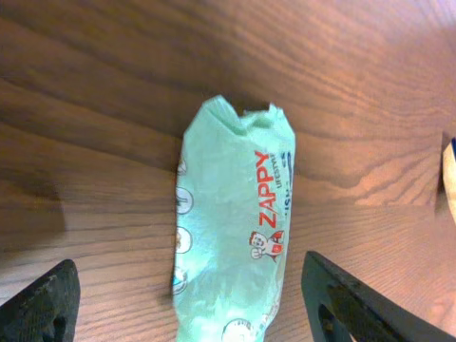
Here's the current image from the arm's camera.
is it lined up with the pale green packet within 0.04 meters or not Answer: yes
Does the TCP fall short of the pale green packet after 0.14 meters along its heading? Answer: no
